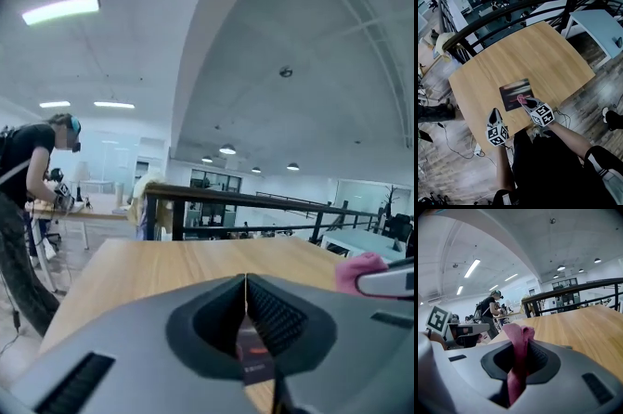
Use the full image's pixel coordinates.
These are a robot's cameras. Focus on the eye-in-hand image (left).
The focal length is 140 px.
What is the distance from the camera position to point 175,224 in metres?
0.790

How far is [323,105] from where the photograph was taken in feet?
6.673

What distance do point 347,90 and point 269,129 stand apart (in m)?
2.662

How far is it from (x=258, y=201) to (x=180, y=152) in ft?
19.282

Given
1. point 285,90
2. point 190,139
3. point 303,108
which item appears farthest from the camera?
point 190,139

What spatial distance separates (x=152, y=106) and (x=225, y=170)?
162.01 inches

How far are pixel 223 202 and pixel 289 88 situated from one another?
3.139 meters

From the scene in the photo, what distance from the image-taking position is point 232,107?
3300 mm

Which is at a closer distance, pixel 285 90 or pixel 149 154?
pixel 285 90

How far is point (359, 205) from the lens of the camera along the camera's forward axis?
2991mm

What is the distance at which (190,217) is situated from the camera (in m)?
7.110

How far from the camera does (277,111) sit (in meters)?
2.927

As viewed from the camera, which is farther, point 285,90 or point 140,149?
point 140,149

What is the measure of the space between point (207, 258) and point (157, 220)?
0.467 m

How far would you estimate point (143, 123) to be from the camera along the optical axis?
422.8 cm

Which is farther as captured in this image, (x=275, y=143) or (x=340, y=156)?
(x=275, y=143)

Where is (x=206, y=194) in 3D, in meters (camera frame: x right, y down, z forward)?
(-0.004, -0.071, 0.797)

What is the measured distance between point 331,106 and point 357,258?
392.2 centimetres

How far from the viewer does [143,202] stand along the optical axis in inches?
29.64

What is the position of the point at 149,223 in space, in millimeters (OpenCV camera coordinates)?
(-314, 86, 759)

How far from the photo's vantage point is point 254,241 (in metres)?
0.770

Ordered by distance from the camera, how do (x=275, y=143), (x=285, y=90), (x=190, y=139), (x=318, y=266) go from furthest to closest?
1. (x=190, y=139)
2. (x=275, y=143)
3. (x=285, y=90)
4. (x=318, y=266)

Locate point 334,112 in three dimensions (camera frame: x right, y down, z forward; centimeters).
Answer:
(289.5, -233.0, 205.4)
